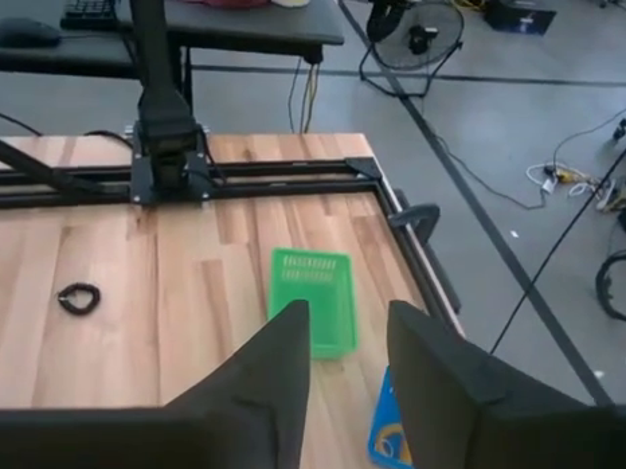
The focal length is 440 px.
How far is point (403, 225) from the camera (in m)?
0.751
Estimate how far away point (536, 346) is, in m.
1.700
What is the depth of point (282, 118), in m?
2.430
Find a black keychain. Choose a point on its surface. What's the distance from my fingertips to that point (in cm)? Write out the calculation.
Where the fingertips would meet: pixel (352, 318), depth ~ 10.9 cm
Black keychain: pixel (77, 288), depth ~ 58.9 cm
Ahead = object depth - fingertip depth = 58.9 - 10.9 = 48.0 cm
Right of the fingertips ~ -32.7 cm
Down from the fingertips ~ 4.1 cm
Distance = sqrt(ahead**2 + right**2 + down**2) = sqrt(48.0**2 + (-32.7)**2 + 4.1**2) = 58.2 cm
